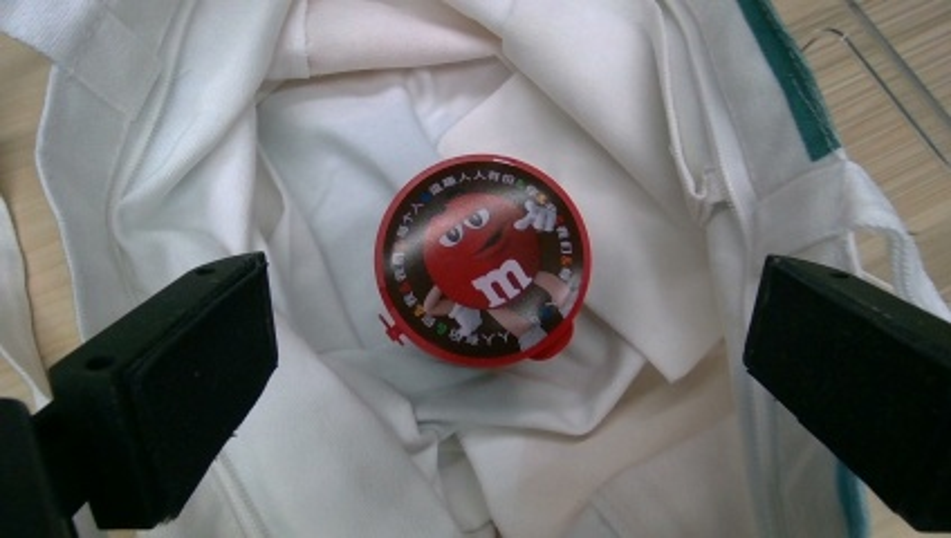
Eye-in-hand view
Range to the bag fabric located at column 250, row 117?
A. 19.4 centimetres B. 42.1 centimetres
A
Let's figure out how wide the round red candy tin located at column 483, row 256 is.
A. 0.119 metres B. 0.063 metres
B
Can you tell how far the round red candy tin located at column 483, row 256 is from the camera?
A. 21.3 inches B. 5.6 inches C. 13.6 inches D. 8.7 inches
B
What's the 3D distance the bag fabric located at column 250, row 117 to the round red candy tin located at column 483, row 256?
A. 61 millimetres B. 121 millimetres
B
